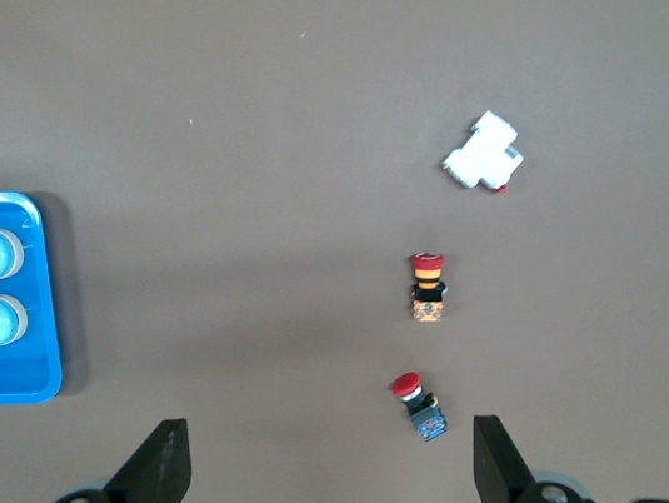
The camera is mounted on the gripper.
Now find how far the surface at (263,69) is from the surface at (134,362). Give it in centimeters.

40 cm

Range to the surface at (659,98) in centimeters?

53 cm

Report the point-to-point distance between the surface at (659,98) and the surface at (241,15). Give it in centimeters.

49 cm

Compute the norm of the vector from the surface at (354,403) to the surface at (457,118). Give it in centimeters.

37 cm

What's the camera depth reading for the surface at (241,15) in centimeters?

57 cm

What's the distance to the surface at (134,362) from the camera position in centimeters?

64 cm

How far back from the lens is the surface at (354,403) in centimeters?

61 cm

